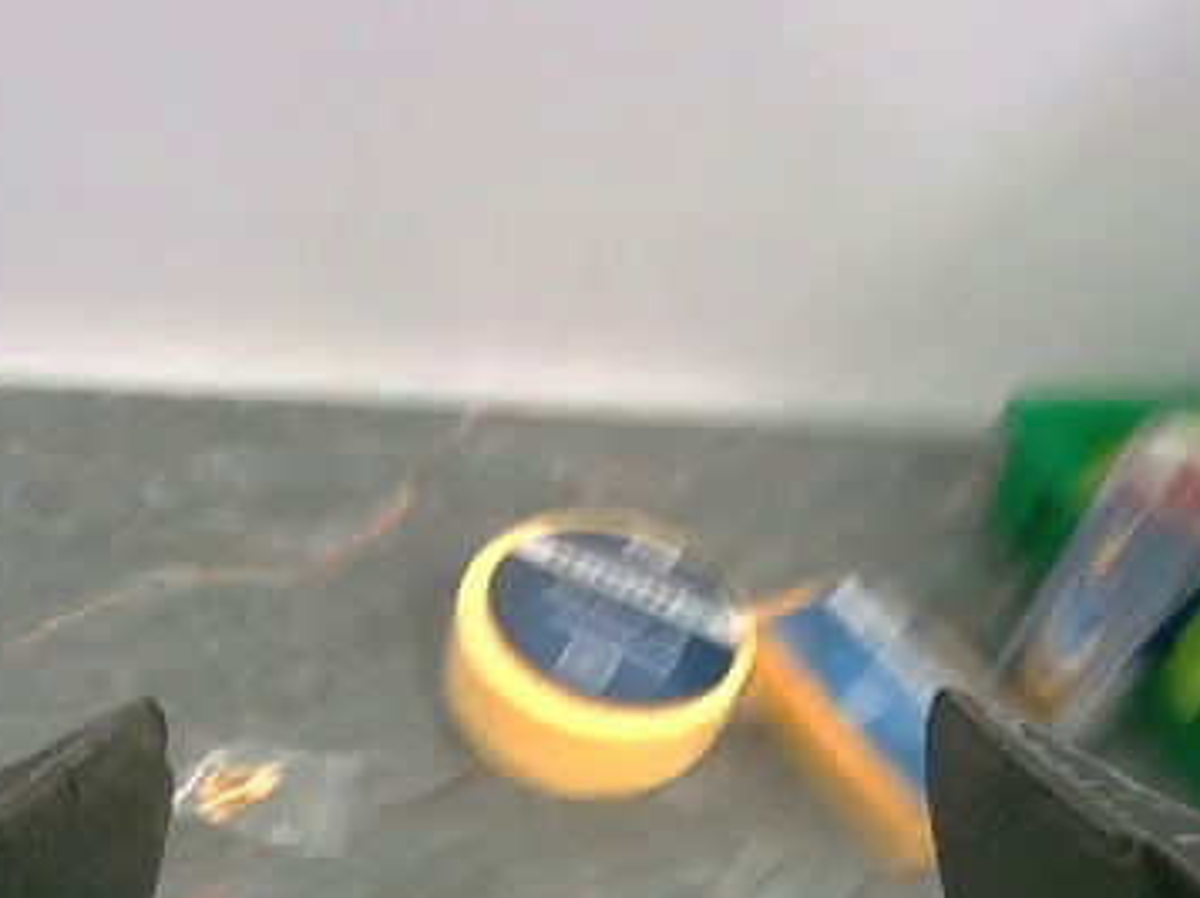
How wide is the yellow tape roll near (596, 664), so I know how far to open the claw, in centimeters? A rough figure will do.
It measures about 11 cm.

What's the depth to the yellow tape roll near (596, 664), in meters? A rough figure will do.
Maybe 0.46 m.

